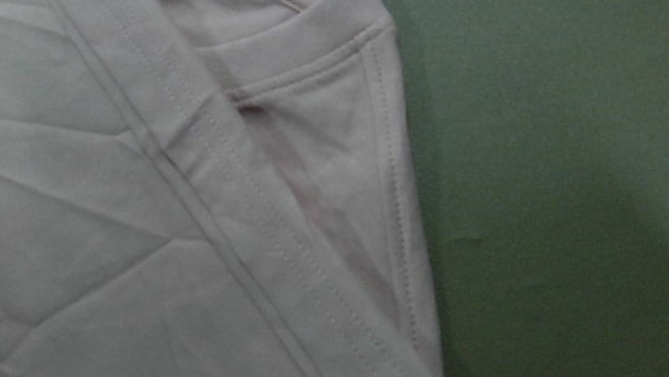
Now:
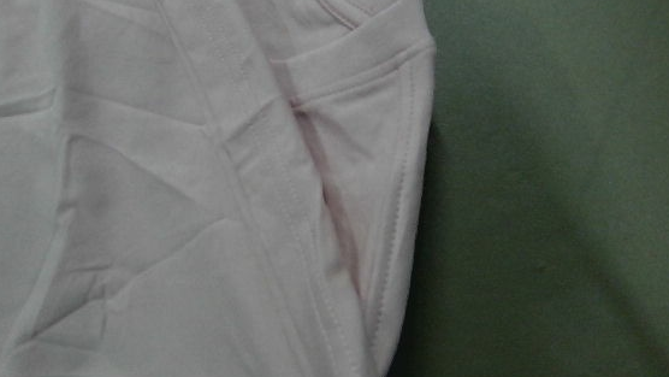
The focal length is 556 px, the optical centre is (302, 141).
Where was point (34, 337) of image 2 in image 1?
out of view
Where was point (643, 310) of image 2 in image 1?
out of view
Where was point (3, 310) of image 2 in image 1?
out of view
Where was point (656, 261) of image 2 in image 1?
out of view
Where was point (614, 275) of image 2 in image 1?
out of view
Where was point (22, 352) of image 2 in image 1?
out of view
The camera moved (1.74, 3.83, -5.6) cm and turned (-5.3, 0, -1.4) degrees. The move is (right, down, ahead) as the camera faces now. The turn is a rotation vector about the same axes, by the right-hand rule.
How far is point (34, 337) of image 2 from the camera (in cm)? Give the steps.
Same point in image 1: out of view, so can't triangulate
Depth by eye: about 23.5 cm
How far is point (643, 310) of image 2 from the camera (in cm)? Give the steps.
Same point in image 1: out of view, so can't triangulate
Depth by eye: about 19.7 cm
